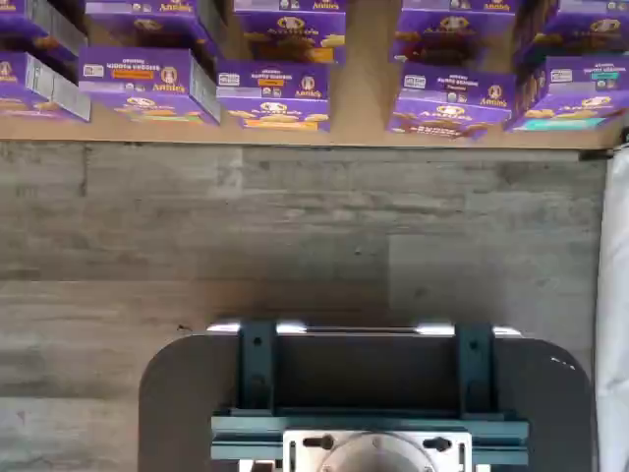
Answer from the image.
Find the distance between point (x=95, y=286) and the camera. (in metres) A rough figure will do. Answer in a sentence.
Point (x=95, y=286) has a depth from the camera of 1.01 metres.
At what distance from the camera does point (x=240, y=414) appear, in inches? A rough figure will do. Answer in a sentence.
From where the picture was taken, point (x=240, y=414) is about 24 inches away.
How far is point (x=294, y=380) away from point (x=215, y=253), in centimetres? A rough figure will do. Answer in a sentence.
In the real scene, point (x=294, y=380) and point (x=215, y=253) are separated by 40 centimetres, point to point.
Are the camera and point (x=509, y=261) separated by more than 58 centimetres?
yes
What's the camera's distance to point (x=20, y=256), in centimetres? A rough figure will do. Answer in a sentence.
The depth of point (x=20, y=256) is 101 centimetres.
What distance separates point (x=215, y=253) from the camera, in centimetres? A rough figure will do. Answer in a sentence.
The distance between the lens and point (x=215, y=253) is 100 centimetres.
